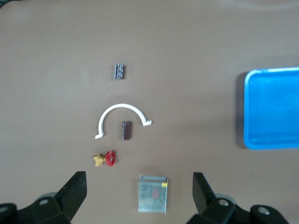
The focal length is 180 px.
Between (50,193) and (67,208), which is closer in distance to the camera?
(67,208)

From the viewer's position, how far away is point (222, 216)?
9.2 centimetres

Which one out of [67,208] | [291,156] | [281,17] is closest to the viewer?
[67,208]

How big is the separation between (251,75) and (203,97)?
0.527 feet

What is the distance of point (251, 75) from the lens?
0.577 m

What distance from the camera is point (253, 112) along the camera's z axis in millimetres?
614

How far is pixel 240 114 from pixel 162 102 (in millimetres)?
271

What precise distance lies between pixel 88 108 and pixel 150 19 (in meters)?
0.364

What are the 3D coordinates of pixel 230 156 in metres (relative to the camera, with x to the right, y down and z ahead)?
(0.280, 0.149, 0.638)

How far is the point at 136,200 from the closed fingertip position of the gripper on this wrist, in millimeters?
566

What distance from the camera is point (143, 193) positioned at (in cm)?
64.3

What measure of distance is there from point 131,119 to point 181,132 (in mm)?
178

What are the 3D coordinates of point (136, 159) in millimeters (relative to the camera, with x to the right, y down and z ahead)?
(-51, 164, 648)

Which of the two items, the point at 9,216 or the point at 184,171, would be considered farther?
the point at 184,171

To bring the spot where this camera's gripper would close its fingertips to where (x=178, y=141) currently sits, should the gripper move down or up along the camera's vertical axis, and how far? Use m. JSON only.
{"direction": "down", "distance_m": 0.035}

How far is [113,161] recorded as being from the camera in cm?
62.1

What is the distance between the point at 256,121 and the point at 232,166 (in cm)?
17.8

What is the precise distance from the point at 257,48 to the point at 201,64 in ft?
0.627

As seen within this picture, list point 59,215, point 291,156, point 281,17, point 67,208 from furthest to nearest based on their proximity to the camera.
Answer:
point 291,156
point 281,17
point 67,208
point 59,215

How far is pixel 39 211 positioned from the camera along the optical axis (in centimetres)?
9.6

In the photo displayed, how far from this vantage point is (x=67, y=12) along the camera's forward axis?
59.1 cm

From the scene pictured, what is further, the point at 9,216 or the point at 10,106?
the point at 10,106

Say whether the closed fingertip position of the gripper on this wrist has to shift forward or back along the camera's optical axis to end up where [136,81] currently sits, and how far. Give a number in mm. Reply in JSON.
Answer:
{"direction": "forward", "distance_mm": 450}

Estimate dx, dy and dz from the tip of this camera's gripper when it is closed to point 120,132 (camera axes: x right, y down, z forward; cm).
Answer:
(-9.8, 0.2, 47.4)

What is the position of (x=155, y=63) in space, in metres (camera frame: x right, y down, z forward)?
(0.016, -0.170, 0.605)

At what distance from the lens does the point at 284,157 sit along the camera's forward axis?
24.98 inches

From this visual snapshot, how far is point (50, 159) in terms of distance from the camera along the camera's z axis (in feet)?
2.156
